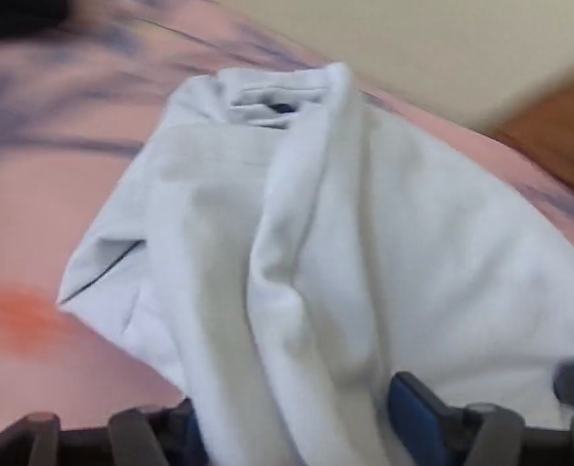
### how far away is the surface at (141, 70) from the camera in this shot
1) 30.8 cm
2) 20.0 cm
1

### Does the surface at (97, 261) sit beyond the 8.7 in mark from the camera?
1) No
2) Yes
1

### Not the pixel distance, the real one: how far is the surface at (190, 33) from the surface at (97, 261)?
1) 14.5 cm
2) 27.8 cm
2

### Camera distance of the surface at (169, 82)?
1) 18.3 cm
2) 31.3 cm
2

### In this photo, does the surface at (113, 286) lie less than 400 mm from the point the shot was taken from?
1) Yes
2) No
1

